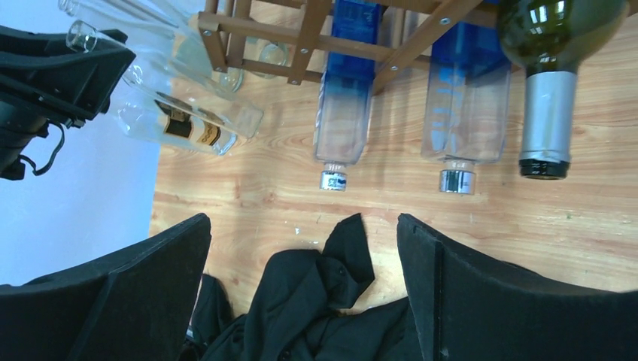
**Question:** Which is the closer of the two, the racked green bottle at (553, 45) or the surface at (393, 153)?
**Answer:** the racked green bottle at (553, 45)

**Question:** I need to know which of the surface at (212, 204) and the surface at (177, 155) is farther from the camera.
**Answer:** the surface at (177, 155)

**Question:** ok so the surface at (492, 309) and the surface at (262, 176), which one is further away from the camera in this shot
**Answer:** the surface at (262, 176)

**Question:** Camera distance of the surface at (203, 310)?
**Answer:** 0.604 m

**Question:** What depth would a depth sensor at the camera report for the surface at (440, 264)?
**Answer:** 0.097 m

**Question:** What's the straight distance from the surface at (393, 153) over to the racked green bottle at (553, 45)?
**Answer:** 0.251 m

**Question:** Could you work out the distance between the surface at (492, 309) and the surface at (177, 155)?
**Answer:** 0.804 m

